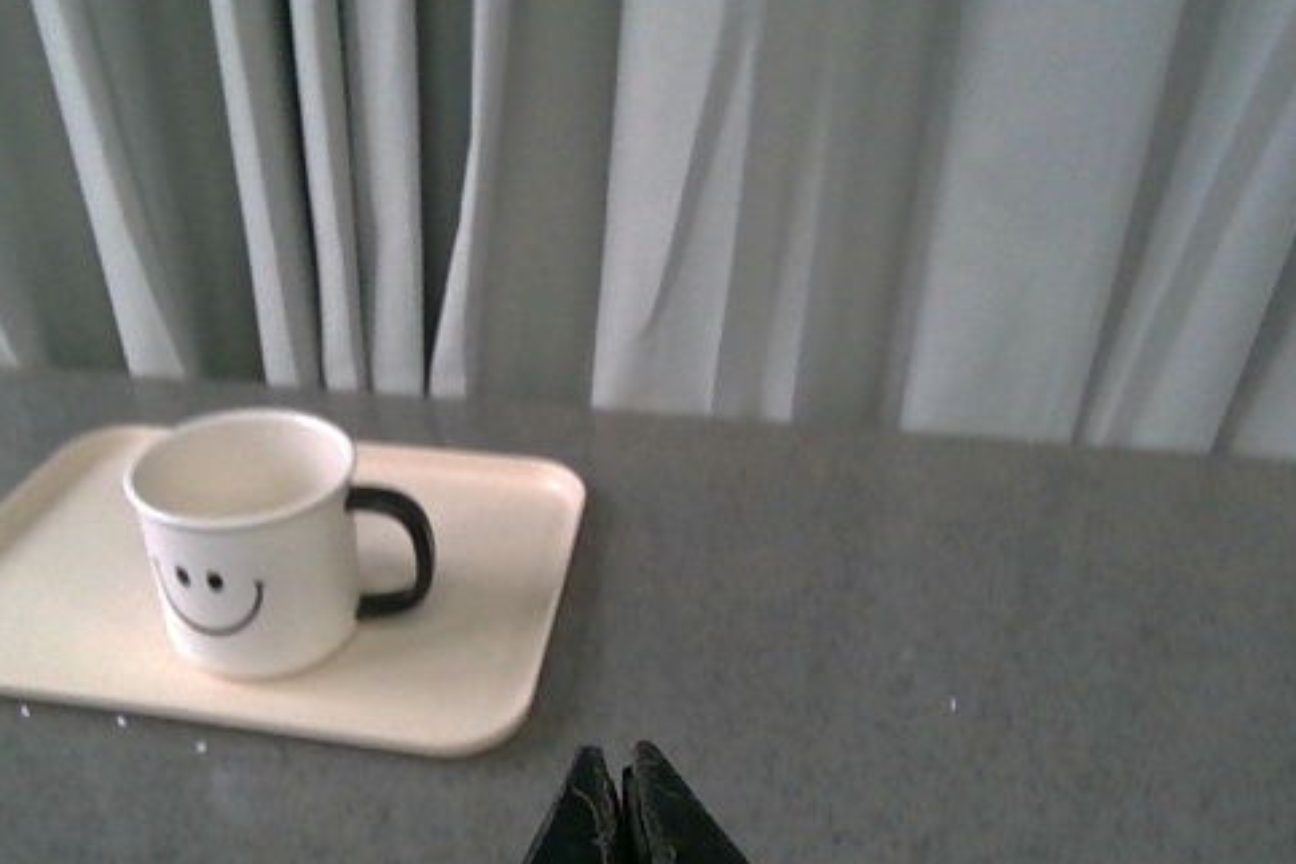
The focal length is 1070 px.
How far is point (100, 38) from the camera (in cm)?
60.7
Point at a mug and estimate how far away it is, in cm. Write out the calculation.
Pixel: (224, 551)
Opposite edges: (152, 573), (409, 496)
Apparent size = √((409 - 152)² + (573 - 496)²) = 268 px
Real size ≈ 10.9 cm
Depth = focal length × real size / apparent size = 1070 × 10.9 / 268 = 43.5 cm
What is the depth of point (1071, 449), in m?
0.645
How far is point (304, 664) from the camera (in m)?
0.464
